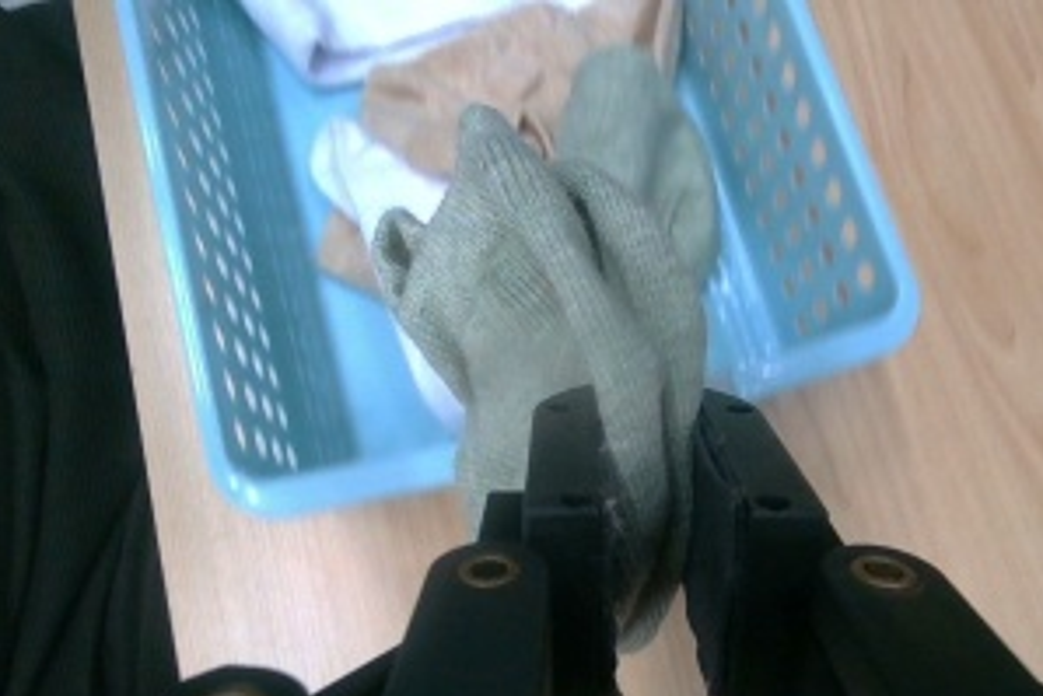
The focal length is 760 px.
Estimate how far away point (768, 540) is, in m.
0.076
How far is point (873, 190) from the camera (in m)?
0.235
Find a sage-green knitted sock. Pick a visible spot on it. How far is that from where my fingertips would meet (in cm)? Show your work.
Where the fingertips would meet: pixel (626, 463), depth ≈ 11.2 cm
Sage-green knitted sock: pixel (537, 288), depth ≈ 11.6 cm
Forward = object depth - fingertip depth = 11.6 - 11.2 = 0.4 cm
Right of the fingertips ≈ -1.3 cm
Down from the fingertips ≈ -2.6 cm
Total distance = √(forward² + right² + down²) = √(0.4² + (-1.3)² + (-2.6)²) = 2.9 cm
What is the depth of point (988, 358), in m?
0.319
